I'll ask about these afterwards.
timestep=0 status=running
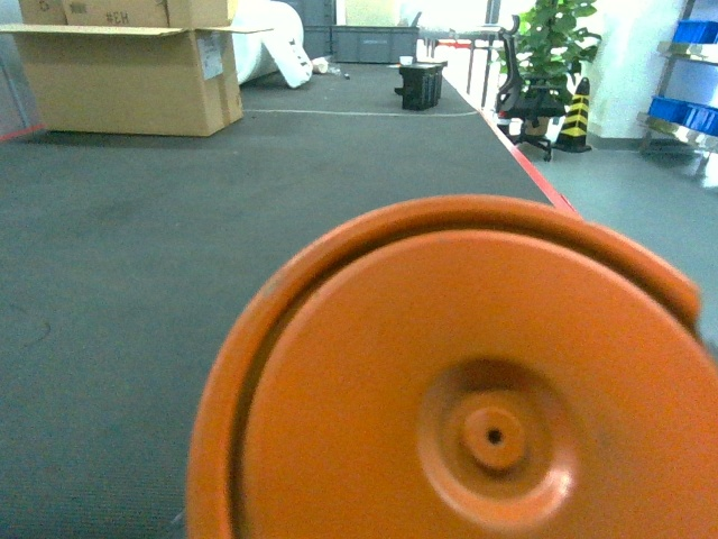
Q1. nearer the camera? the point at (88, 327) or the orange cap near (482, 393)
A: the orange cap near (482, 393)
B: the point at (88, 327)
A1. A

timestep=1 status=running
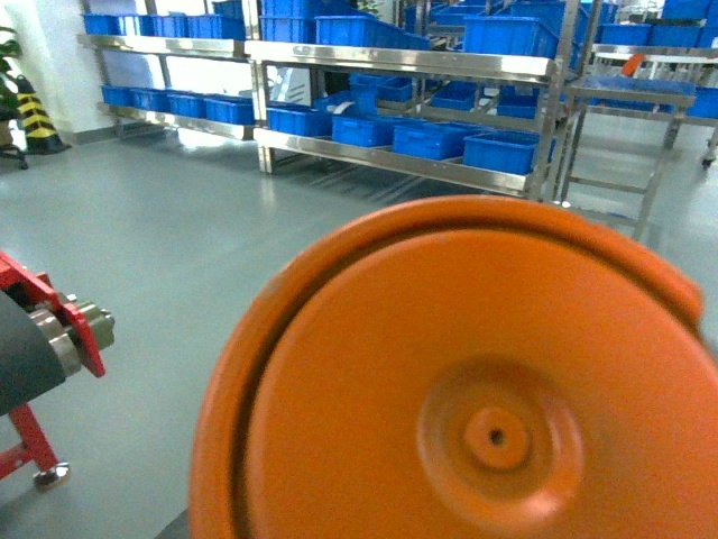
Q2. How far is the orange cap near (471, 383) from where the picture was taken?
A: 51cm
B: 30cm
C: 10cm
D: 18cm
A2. C

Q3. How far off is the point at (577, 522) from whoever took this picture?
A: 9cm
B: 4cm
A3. A

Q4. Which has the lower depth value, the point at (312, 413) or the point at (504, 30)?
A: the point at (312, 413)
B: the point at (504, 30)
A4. A

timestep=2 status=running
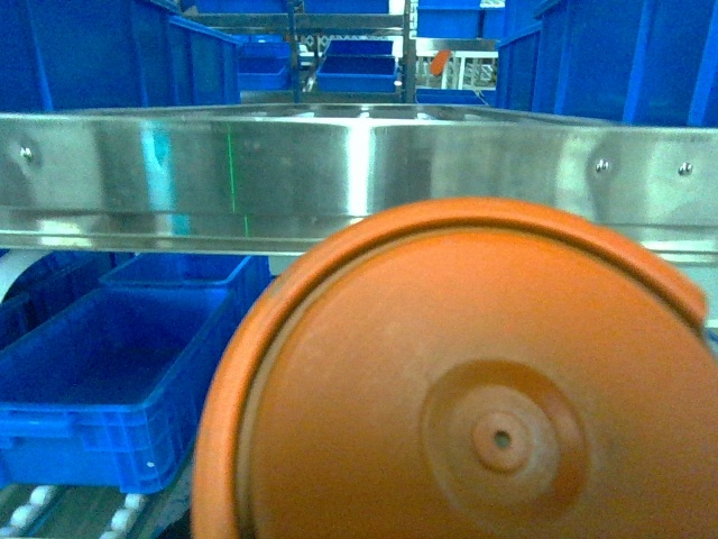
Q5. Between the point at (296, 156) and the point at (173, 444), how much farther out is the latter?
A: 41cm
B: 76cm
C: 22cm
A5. A

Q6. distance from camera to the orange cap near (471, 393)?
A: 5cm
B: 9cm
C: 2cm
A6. B

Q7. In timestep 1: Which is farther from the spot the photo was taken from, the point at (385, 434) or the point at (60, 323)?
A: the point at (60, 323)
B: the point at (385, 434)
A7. A

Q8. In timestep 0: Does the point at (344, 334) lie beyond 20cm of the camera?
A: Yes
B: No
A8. B

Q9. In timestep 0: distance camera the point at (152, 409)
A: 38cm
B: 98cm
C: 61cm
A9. A

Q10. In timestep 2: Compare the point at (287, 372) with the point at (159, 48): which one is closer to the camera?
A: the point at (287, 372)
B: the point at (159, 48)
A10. A

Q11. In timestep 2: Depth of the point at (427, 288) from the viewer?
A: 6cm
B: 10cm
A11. B

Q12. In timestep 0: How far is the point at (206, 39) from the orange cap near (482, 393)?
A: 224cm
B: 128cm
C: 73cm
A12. B

